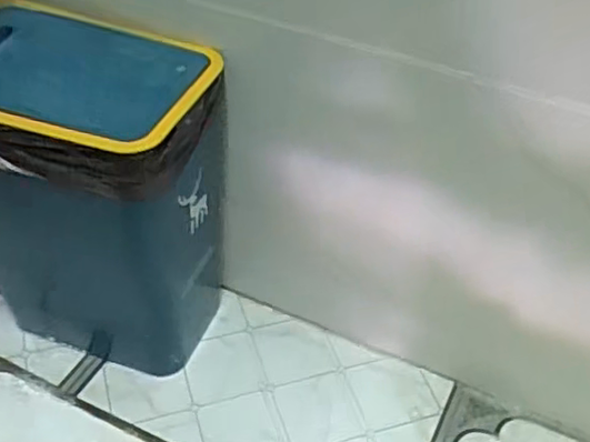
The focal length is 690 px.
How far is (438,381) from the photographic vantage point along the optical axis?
79.4 cm

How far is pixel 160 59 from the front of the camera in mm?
648

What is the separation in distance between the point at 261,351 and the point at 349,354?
10.6cm

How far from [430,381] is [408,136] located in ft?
1.03

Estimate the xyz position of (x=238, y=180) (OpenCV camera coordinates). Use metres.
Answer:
(-0.060, -0.042, 0.736)

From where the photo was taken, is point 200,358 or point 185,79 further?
point 200,358

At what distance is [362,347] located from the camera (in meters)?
0.83

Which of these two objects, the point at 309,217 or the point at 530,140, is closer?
the point at 530,140

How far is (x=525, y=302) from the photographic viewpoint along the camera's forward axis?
0.70 metres

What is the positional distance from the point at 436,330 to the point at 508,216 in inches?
7.18

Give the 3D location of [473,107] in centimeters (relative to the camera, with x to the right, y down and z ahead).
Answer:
(15.2, -9.6, 59.4)

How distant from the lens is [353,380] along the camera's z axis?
79.9cm

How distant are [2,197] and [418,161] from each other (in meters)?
0.38

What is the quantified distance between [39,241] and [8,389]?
211 mm

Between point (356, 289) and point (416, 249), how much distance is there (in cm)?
10.6

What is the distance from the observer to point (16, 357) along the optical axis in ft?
2.60

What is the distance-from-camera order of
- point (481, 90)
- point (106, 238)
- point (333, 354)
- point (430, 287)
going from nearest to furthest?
point (481, 90)
point (106, 238)
point (430, 287)
point (333, 354)

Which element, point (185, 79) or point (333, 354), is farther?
point (333, 354)

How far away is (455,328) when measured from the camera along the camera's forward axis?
0.76 metres

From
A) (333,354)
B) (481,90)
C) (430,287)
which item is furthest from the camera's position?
(333,354)

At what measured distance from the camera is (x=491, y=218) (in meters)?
0.66

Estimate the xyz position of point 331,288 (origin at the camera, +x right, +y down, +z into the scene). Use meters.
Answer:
(0.043, 0.080, 0.812)

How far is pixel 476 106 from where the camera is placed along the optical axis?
59.3cm
